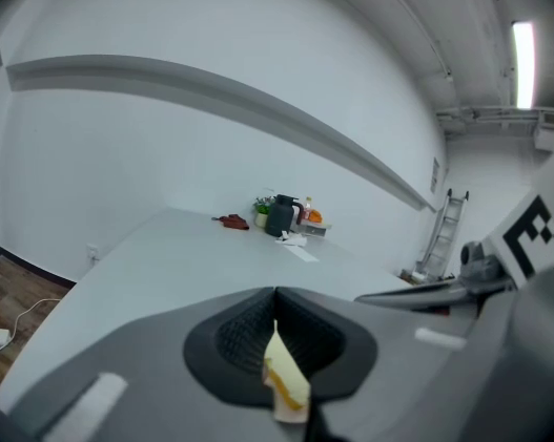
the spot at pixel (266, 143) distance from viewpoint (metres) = 0.89
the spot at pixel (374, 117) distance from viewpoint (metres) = 1.05
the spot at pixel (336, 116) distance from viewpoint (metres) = 0.89
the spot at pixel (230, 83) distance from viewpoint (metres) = 0.62
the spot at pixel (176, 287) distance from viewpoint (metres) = 0.25
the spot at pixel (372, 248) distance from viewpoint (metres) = 1.65
